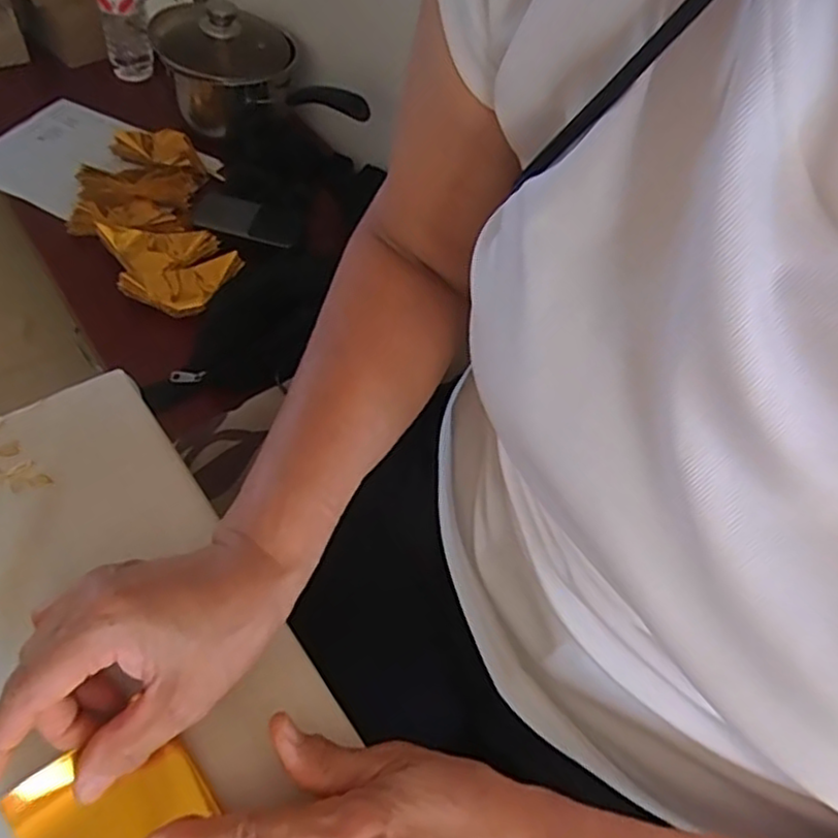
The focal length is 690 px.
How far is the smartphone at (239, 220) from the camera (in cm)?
82.1
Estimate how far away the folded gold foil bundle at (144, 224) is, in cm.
85.5
